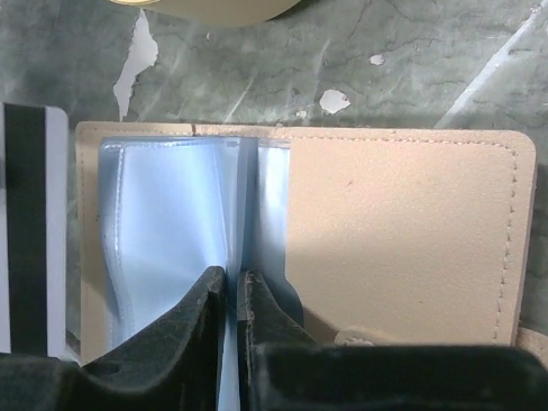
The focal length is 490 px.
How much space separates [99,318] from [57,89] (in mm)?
99

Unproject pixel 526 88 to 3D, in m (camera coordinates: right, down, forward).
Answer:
(0.054, -0.025, 0.108)

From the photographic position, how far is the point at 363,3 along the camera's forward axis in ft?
0.415

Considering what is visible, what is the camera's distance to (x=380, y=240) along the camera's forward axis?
12.0 cm

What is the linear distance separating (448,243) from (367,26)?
58 millimetres

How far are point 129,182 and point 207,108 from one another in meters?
0.039

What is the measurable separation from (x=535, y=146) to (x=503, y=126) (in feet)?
0.040

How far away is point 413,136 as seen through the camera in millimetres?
112

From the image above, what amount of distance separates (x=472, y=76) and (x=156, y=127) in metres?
0.102

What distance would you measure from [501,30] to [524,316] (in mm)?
64

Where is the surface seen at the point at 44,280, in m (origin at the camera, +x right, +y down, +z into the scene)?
(-0.075, 0.024, 0.155)

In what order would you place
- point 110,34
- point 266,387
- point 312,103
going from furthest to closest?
point 110,34 → point 312,103 → point 266,387

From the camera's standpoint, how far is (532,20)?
0.106 metres

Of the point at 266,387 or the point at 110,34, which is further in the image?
the point at 110,34

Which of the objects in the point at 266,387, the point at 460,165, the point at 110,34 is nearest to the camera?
the point at 266,387

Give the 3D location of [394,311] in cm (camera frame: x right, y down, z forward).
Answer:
(2.9, 2.6, 11.9)

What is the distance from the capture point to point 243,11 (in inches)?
4.78

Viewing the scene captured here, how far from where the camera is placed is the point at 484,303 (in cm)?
10.8

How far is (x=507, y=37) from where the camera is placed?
10.9cm

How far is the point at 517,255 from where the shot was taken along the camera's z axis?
0.340 feet

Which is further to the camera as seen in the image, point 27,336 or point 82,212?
point 82,212

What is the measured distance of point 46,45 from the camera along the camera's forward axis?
0.679 feet

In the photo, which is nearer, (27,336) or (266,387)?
(266,387)
